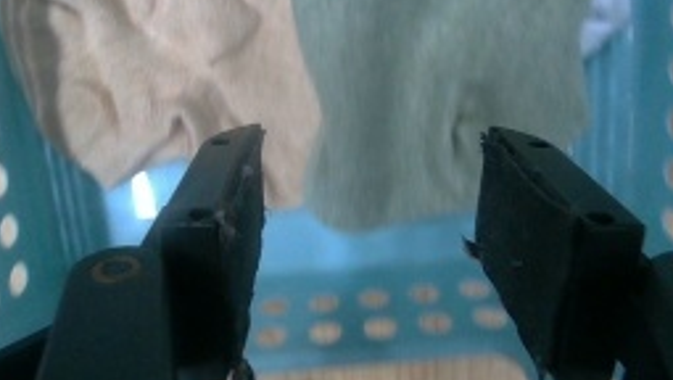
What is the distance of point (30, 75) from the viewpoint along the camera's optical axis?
16.4 cm

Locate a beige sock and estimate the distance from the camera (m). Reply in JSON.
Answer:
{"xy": [141, 56], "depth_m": 0.166}

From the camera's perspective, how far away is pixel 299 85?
17.3 centimetres

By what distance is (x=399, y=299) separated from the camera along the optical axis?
0.18 metres

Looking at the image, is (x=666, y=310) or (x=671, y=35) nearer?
(x=666, y=310)

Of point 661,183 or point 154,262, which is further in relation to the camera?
point 661,183

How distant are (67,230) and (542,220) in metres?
0.15

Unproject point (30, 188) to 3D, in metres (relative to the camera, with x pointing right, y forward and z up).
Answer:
(-0.094, 0.173, 0.000)

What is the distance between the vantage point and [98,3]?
6.29 inches

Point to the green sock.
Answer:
(436,30)

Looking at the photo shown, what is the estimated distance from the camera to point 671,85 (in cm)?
16.2

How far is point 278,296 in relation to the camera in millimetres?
181

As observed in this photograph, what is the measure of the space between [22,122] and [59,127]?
0.01 m

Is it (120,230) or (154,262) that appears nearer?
(154,262)

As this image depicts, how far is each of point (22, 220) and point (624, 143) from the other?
18.7 centimetres

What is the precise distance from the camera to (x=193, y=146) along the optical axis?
0.17 meters

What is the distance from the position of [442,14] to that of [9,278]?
14.1 centimetres

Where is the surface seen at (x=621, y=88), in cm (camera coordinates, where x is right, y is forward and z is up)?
(8.8, 17.8, 3.2)

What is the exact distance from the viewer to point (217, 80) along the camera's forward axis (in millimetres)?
170
